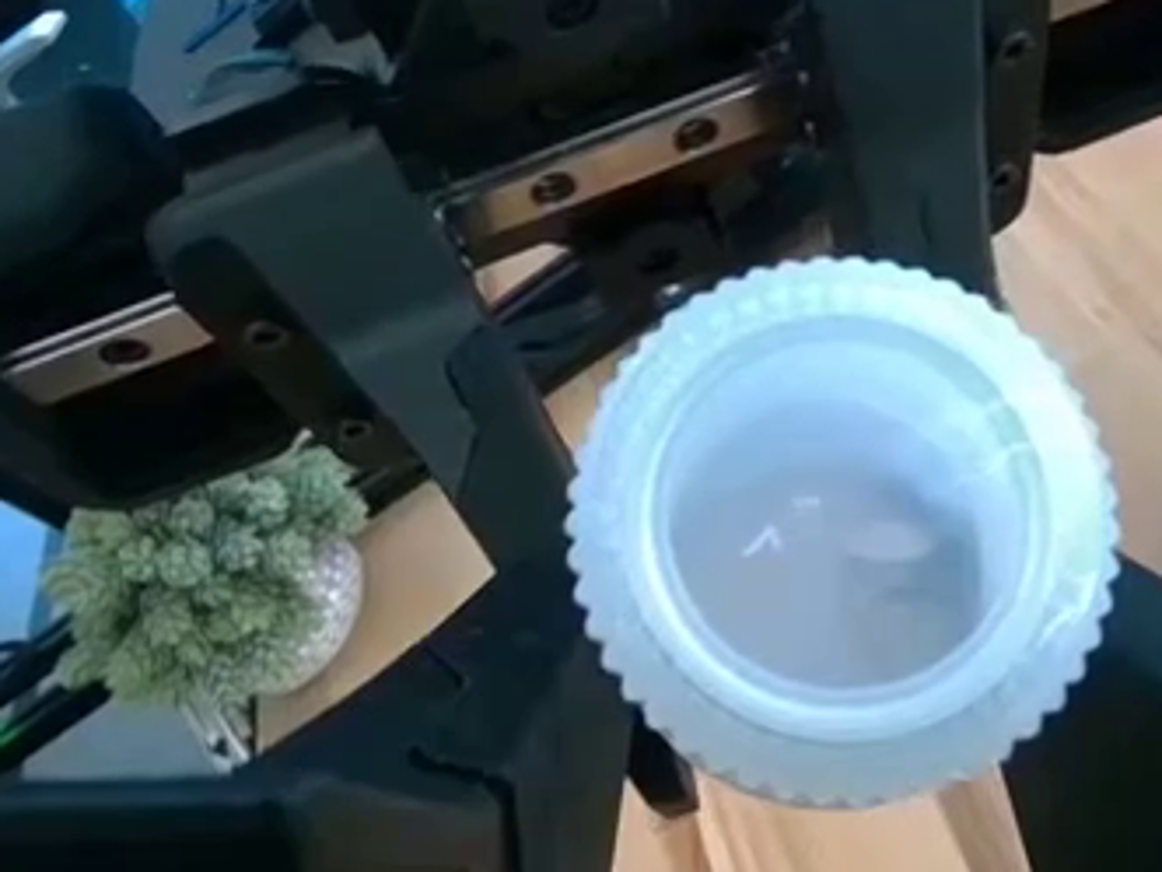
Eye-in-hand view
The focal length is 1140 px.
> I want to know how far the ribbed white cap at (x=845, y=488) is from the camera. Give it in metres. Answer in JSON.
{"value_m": 0.078}
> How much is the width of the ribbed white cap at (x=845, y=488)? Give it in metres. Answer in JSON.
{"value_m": 0.036}
